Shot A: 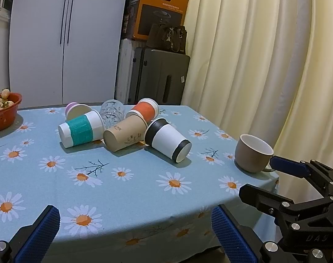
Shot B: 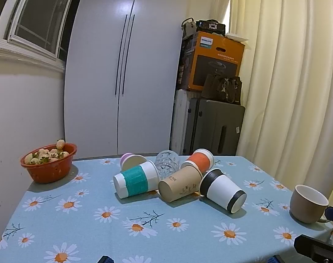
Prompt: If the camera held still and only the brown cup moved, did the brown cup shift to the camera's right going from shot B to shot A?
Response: No.

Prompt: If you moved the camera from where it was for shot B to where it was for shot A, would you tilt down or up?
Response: Down.

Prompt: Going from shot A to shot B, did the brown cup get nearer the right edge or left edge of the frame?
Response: Right edge.

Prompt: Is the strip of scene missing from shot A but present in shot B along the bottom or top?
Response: Top.

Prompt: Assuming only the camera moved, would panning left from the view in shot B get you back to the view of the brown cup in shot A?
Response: No.

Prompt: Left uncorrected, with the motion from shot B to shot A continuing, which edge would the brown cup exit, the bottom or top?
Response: Top.

